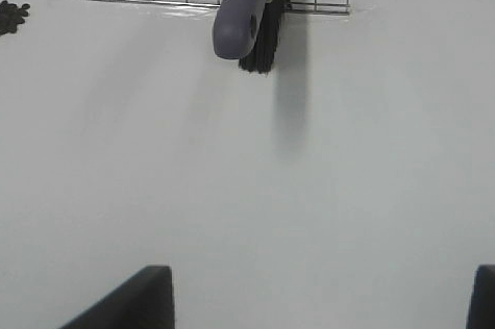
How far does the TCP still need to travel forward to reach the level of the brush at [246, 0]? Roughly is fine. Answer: About 30 cm
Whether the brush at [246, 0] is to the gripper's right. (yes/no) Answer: No
